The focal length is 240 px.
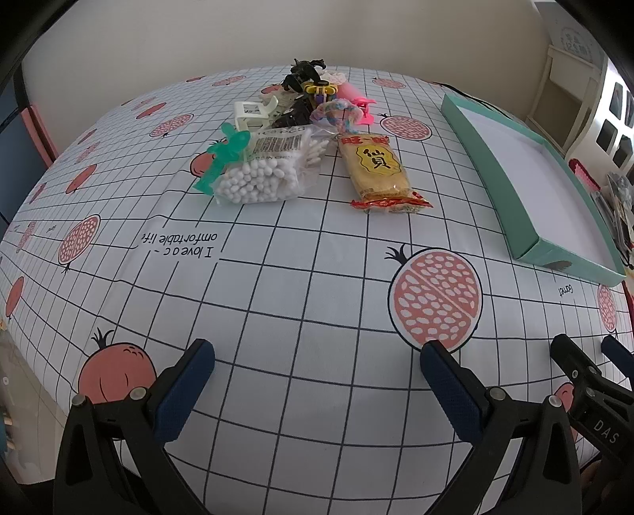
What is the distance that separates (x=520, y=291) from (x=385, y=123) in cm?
21.9

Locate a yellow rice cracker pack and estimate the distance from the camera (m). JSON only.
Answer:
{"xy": [379, 169], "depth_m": 0.142}

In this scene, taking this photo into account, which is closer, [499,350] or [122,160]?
[499,350]

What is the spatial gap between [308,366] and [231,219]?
10.6 centimetres

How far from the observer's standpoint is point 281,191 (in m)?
0.15

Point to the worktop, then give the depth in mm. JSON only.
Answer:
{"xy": [301, 300], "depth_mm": 125}

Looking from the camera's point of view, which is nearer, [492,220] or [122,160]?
[492,220]

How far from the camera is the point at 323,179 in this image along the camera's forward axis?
0.17 m

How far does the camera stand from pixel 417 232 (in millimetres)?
149

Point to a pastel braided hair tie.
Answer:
(337, 112)

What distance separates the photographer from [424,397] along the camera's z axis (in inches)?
3.87

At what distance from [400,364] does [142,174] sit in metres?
0.28

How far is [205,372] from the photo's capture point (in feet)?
0.31

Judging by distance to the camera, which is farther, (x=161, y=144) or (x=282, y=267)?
(x=161, y=144)

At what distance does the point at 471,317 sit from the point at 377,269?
0.06 m

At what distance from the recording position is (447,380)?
0.08m

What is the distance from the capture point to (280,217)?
0.506 ft

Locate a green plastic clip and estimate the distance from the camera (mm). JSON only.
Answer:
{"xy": [222, 156], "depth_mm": 145}

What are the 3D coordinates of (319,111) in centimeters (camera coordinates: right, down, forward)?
(0.3, -15.2, 19.4)

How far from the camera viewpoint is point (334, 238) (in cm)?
14.5

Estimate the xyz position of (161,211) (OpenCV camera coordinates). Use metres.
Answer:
(-0.124, -0.049, 0.162)
